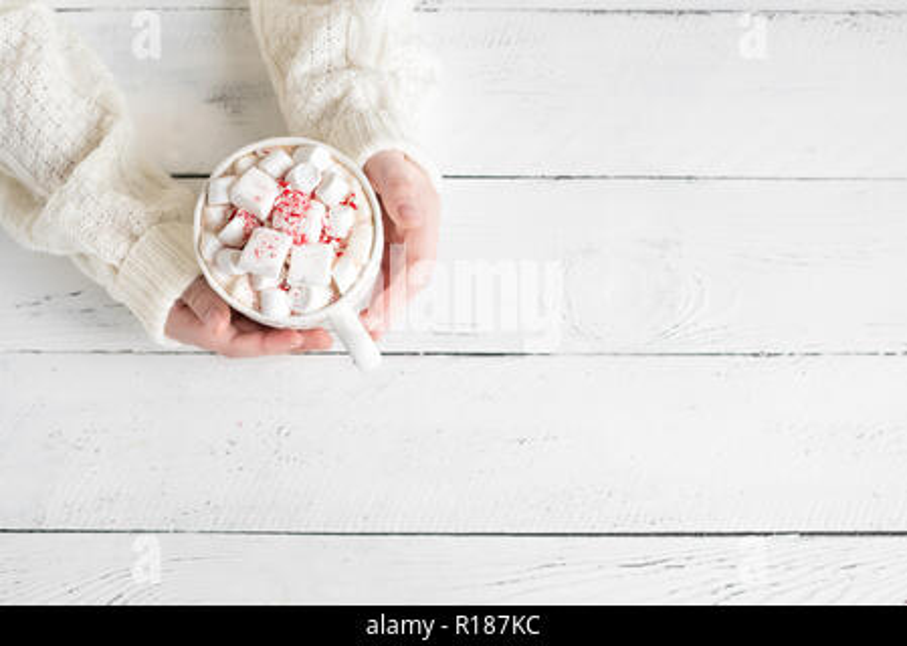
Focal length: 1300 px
- How far from the marshmallow seen at [255, 192] is the mug handle seen at [356, 338]?
- about 97 mm
- How much is the distance from the white mug seen at [342, 305] to the surface at [798, 491]?
- about 357 mm
- Tell me how far into the scene the mug handle sits, measured from the camera.
- about 720 mm
- The marshmallow seen at [255, 192] is it farther from camera than the surface at [536, 418]? Answer yes or no.
- no
- How do the white mug and the surface at [607, 182] compare, which is closer to the camera?
- the white mug
- Depth to the surface at [798, 491], please.
- about 868 mm
- Along the viewing direction, how far away is the surface at [178, 237]?
- about 789 mm
- Can you measure the surface at [178, 237] to the surface at [607, 182]?
- about 291 mm
